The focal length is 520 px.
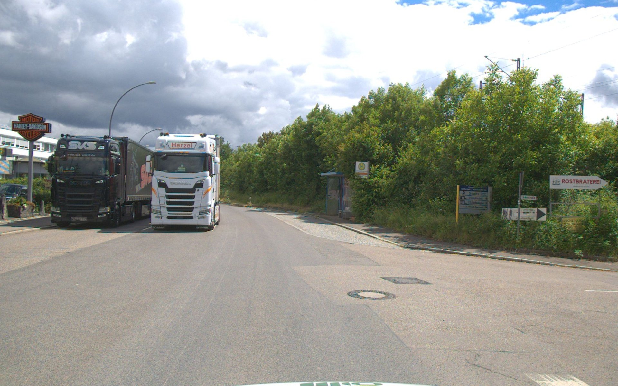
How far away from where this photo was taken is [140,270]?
1039 cm

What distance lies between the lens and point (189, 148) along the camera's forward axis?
21472 millimetres

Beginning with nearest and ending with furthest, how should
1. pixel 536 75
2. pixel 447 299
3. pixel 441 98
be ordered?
1. pixel 447 299
2. pixel 536 75
3. pixel 441 98

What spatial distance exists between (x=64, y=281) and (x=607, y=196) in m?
19.7

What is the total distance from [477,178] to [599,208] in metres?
5.15

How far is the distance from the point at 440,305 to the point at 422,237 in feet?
45.3

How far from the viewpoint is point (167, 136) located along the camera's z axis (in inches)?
867

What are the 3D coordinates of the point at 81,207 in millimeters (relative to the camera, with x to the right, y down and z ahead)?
(-9780, 716, 21908)

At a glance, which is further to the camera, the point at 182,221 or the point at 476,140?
the point at 476,140

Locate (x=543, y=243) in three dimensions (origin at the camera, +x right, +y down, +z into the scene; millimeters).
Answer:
(7827, 1760, 17727)

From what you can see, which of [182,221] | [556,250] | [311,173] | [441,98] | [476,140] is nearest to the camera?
[556,250]

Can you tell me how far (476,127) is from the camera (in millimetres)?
22715

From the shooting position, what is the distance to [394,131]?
32132 mm

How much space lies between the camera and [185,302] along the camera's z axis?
24.6 ft

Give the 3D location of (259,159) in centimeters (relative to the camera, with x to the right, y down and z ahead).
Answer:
(-683, -358, 6464)

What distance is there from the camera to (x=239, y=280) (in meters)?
9.57

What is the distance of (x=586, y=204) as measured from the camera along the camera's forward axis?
59.8 ft

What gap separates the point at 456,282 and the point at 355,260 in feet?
10.8

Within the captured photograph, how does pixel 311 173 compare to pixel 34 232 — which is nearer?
pixel 34 232

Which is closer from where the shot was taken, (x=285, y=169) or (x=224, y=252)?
(x=224, y=252)

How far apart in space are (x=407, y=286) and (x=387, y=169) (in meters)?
21.8

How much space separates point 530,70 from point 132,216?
64.6 ft

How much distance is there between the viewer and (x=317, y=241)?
59.6 ft
